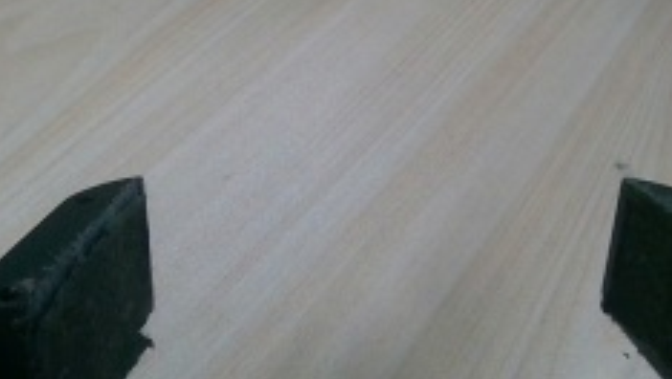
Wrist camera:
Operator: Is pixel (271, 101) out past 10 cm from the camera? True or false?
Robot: True.
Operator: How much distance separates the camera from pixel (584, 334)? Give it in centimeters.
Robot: I'd say 15.6 cm.
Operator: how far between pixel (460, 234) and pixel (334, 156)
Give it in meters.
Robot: Straight line: 0.041 m.
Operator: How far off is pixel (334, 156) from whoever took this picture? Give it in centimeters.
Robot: 17.6 cm from the camera.
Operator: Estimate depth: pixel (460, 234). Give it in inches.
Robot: It's 6.6 in away.
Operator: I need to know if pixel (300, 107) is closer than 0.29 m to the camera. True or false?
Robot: True.
